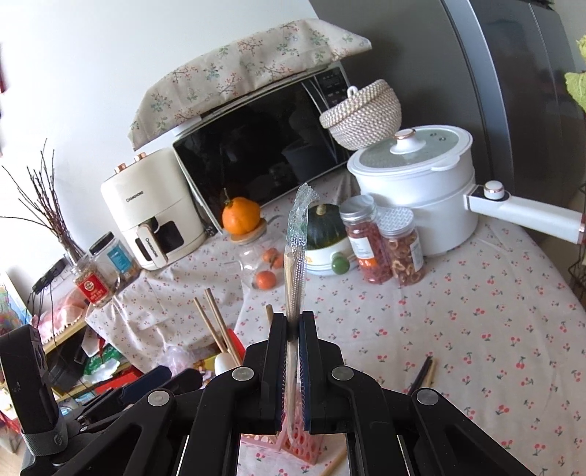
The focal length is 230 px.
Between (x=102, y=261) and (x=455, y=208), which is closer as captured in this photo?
(x=455, y=208)

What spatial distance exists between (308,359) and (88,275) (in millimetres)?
788

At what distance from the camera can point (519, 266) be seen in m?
0.323

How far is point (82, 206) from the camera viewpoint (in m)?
0.746

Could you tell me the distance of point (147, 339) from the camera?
0.703 metres

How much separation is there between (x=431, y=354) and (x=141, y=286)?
70.7 centimetres

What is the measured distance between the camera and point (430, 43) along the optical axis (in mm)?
441

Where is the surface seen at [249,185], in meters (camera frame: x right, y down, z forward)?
(-0.105, -0.145, 0.627)

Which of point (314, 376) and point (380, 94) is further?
point (380, 94)

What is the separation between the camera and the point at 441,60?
451 millimetres

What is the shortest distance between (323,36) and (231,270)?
0.657 metres

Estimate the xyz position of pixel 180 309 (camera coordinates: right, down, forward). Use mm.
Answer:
(-318, 178, 698)

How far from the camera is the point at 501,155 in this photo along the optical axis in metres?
0.458

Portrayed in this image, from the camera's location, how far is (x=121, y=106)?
2.235 feet

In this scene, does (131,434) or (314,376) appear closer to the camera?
(131,434)

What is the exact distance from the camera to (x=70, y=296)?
0.698 m

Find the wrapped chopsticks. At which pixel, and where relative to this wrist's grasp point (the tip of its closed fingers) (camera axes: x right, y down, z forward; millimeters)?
[295, 264], offset (-1, -29, -17)

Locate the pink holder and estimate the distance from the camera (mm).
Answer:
[298, 444], 225 mm

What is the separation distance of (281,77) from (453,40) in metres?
0.408
